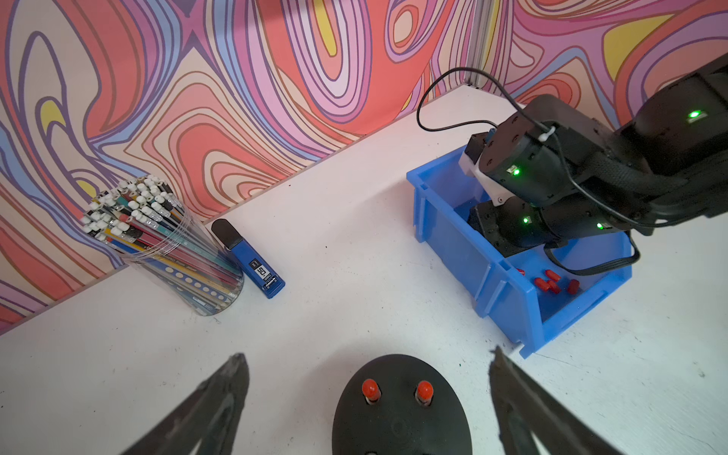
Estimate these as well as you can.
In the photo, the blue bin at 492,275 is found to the right of the gripper.
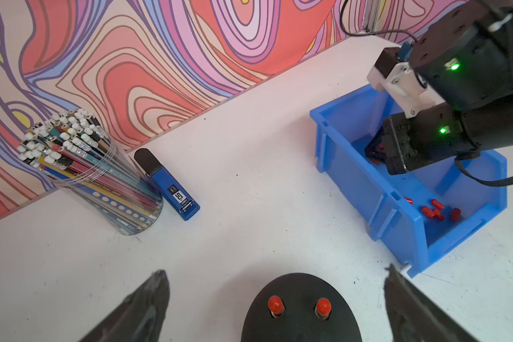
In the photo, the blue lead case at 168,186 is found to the left of the gripper.
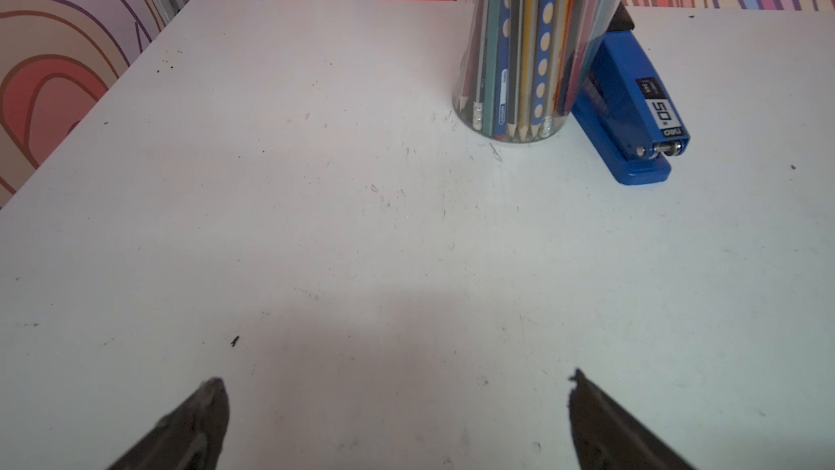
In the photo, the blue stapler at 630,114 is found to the right of the gripper.
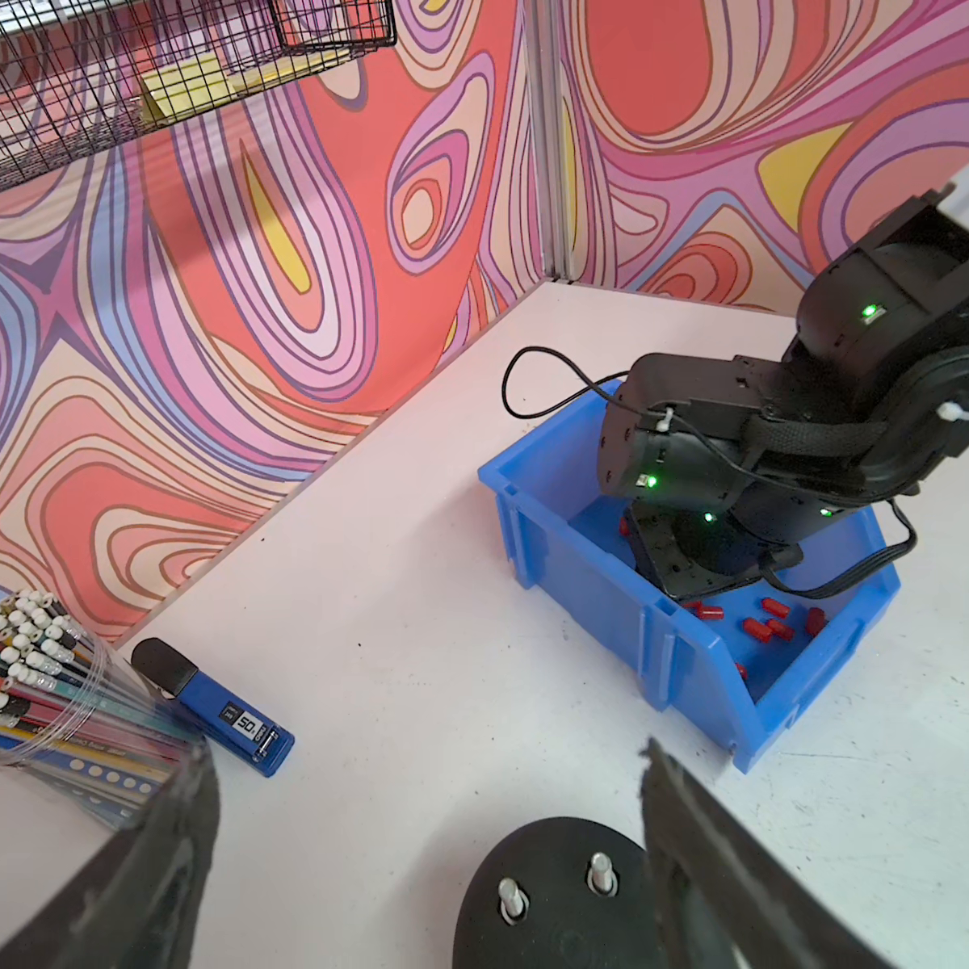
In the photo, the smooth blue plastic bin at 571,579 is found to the right of the gripper.
